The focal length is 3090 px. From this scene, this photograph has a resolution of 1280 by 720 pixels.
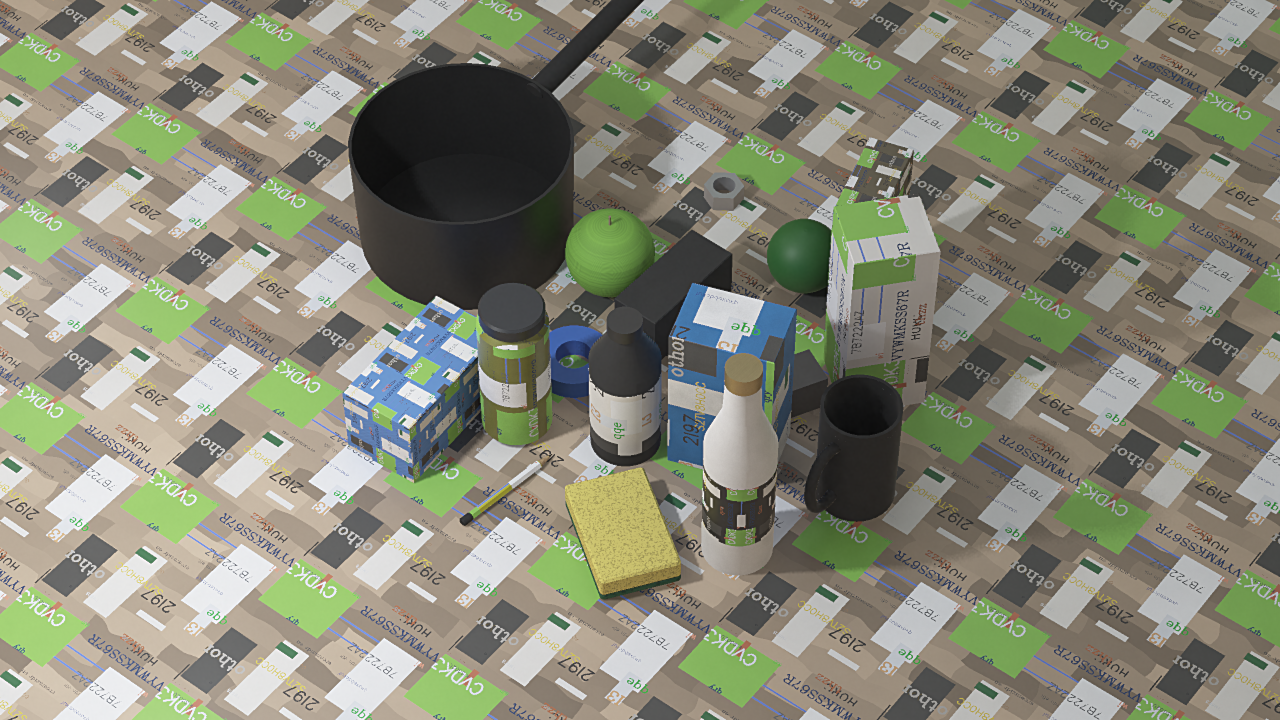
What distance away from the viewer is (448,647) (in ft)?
8.250

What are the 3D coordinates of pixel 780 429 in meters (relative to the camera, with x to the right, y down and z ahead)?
(0.119, 0.059, 2.607)

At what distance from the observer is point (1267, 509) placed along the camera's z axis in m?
2.606

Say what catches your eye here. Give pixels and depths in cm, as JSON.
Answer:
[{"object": "box", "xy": [417, 392], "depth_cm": 259.4}, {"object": "mug", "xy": [856, 449], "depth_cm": 252.5}]

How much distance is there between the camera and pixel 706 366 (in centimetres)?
253.0

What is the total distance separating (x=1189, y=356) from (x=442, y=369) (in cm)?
65.9

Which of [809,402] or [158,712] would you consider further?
[809,402]

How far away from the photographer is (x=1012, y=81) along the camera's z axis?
294.0cm

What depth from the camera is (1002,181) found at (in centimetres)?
285.5

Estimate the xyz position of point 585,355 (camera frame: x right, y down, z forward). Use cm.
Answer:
(-4.8, -0.4, 271.4)

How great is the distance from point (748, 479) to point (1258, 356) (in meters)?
0.531

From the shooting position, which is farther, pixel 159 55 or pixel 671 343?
pixel 159 55

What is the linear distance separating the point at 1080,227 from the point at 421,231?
608 millimetres

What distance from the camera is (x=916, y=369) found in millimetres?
2645

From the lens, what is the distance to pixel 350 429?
2.628 meters

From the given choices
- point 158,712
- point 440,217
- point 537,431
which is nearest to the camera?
point 158,712

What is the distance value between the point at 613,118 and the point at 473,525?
496mm

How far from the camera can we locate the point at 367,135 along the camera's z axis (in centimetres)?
277.8
